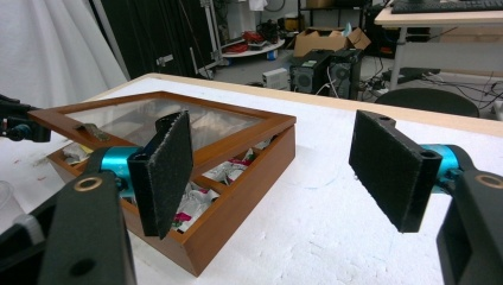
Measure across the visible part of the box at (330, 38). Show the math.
Physical span ≈ 67.3 cm
Endpoints: (295, 43), (365, 35)
Span in the image = √((365 − 295)² + (43 − 35)²) = 70 px
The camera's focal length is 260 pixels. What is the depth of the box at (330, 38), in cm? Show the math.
Depth = focal length × physical span / span in the image = 260 × 67.3 / 70 = 250.0 cm
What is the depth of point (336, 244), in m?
0.237
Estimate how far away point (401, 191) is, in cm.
7.9
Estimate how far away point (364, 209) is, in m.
0.265
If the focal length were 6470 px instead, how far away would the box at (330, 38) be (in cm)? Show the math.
Depth = focal length × physical span / span in the image = 6470 × 67.3 / 70 = 6220.4 cm
